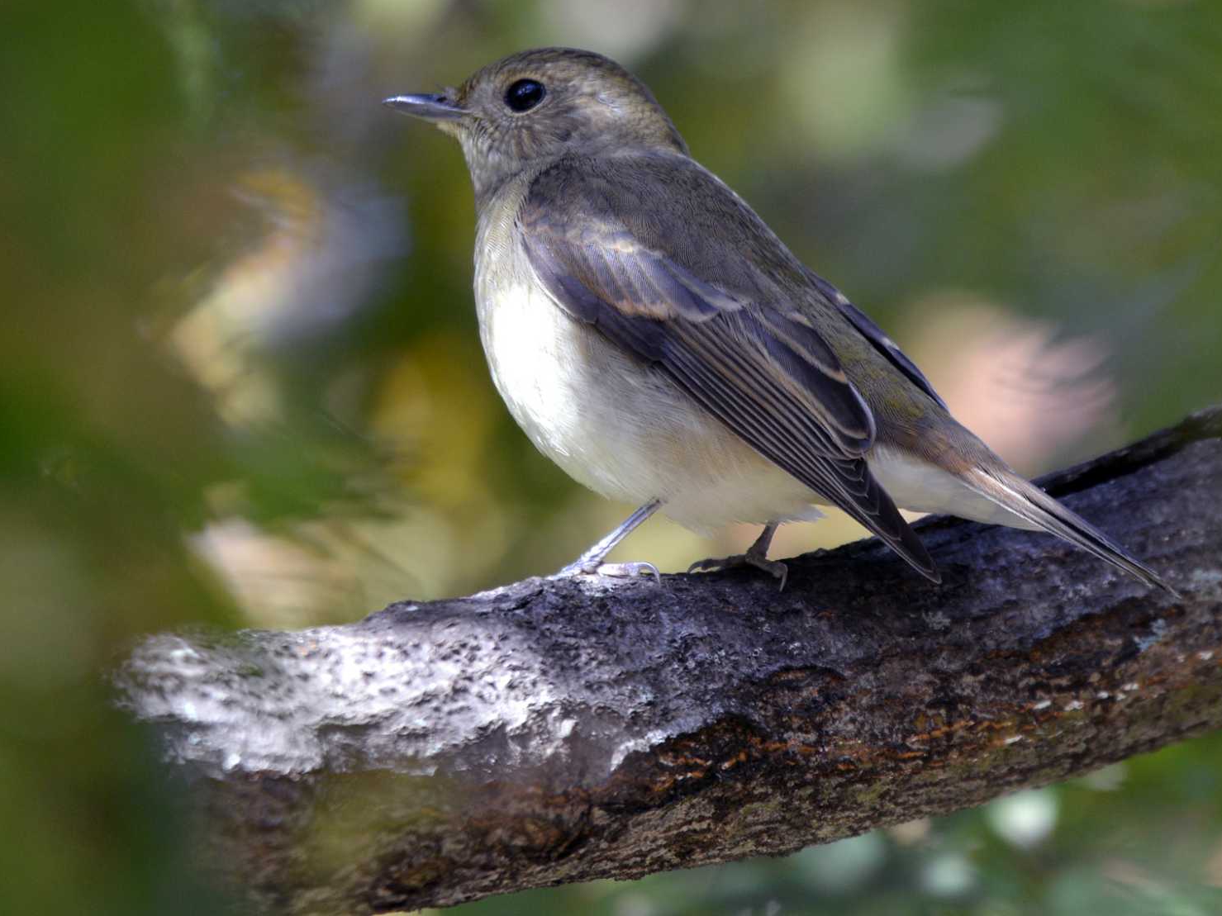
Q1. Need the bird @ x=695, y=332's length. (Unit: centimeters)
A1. 12.5

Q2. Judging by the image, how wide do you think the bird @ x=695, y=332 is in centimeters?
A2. 5.4

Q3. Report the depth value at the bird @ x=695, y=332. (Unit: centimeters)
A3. 27.5

